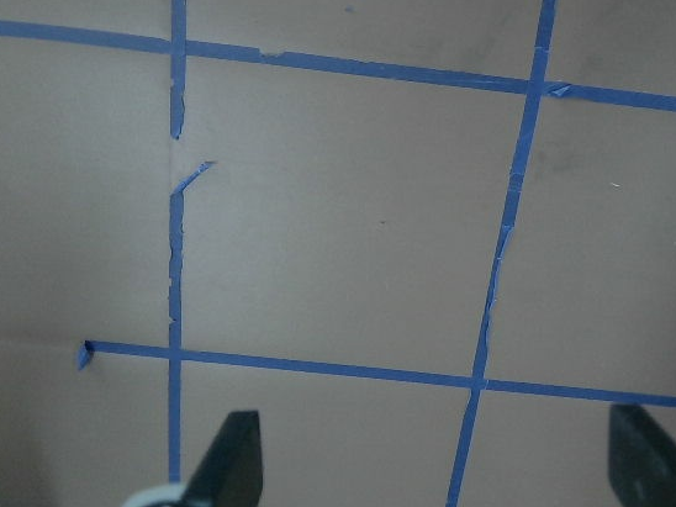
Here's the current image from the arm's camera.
Looking down the gripper's axis, the fingertips are behind the blue tape grid at pixel (177,46) by 0.235 m.
The side offset from the fingertips to the blue tape grid at pixel (177,46) works out to 0.155 m to the left.
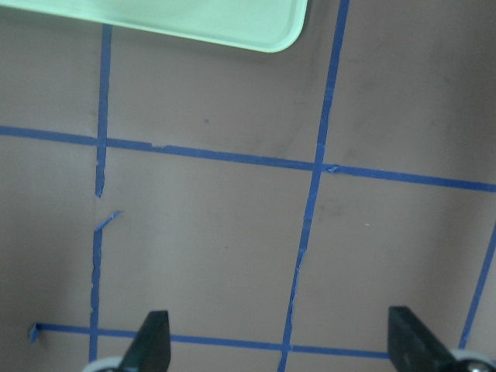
Looking down the gripper's axis, the fingertips are behind the blue tape grid at pixel (101,142) by 0.241 m.
The side offset from the fingertips to the blue tape grid at pixel (101,142) works out to 0.177 m to the left.
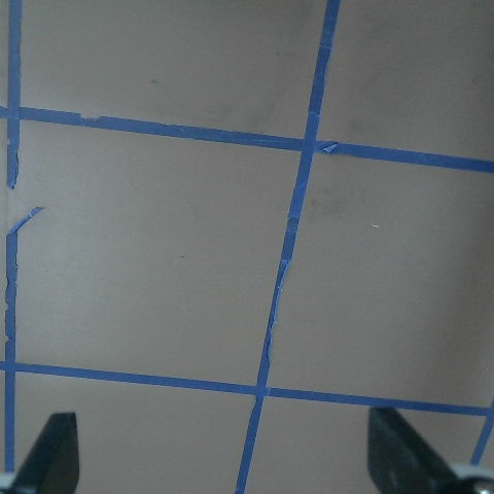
Looking down the gripper's axis, the fingertips are behind the blue tape grid at pixel (13,113) by 0.240 m.
The side offset from the fingertips to the blue tape grid at pixel (13,113) works out to 0.152 m to the left.
